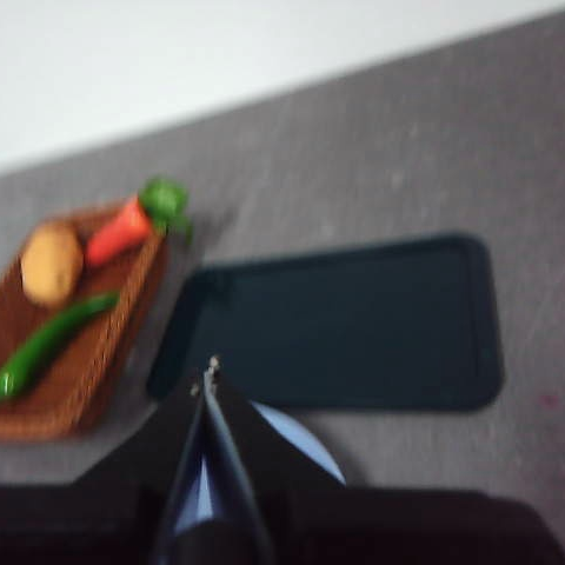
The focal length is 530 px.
The breadth of the carrot is about 1.3 inches.
From the viewpoint of this photo, the long glossy green pepper near (15, 376) is 19.1 inches away.
